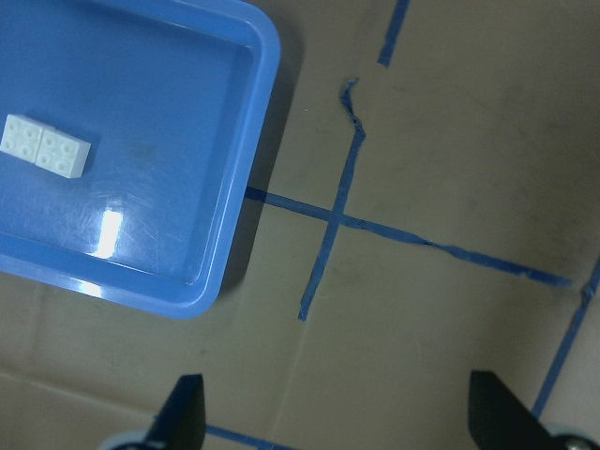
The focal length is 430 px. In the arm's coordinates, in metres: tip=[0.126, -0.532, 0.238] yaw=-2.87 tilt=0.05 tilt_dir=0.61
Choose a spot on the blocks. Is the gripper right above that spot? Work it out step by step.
Blocks: at (46, 144)
Spot straight below the gripper: (327, 260)
Gap right in the picture ≈ -0.237 m
Gap up in the picture ≈ 0.107 m
Picture right, in the arm's axes = (cos(yaw), sin(yaw)) = (cos(-2.87), sin(-2.87)) = (-0.963, -0.268)
Picture up, in the arm's axes = (-sin(yaw), cos(yaw)) = (0.268, -0.963)
Move = gap right * picture right + gap up * picture up = -0.237 * (-0.963, -0.268) + 0.107 * (0.268, -0.963) = (0.257, -0.040) m
Target = tip + move = (0.126, -0.532) + (0.257, -0.040) = (0.383, -0.572) m
Distance to move = sqrt(0.257^2 + (-0.040)^2) = 0.260 m
Lined up (within 0.02 m)? 0.260 >= 0.02, so no
